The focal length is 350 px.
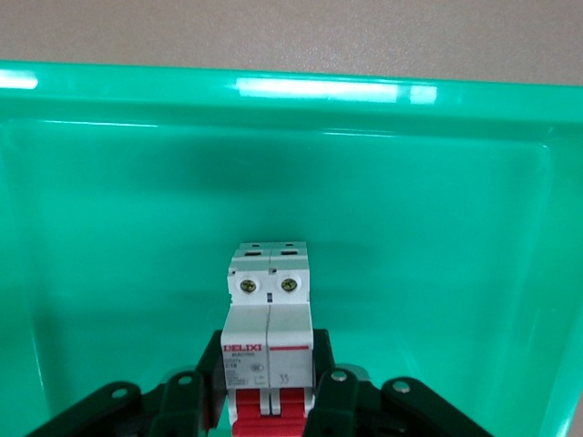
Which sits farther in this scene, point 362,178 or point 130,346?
point 130,346

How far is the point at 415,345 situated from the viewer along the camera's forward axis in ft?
0.699

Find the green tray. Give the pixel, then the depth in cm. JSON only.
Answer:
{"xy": [109, 228], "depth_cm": 19.3}

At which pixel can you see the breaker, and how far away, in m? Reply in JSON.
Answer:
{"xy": [271, 332], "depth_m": 0.140}

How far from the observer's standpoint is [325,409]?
94mm

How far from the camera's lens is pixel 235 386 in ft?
0.460

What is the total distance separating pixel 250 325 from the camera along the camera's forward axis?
14.4 centimetres

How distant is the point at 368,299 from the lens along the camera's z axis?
204mm

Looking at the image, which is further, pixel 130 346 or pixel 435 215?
pixel 130 346

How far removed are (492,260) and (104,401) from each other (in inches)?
7.66

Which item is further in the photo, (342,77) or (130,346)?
(130,346)

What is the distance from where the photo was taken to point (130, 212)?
190mm

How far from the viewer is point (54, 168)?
18.3cm

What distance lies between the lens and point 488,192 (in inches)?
7.31

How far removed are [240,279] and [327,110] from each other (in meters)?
0.084

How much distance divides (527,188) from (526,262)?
4.3 cm

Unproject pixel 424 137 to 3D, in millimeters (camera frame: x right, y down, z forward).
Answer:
(66, -41, 177)

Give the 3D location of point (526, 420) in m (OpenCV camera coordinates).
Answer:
(0.136, 0.117, 0.203)

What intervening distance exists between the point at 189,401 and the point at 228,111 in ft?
0.388
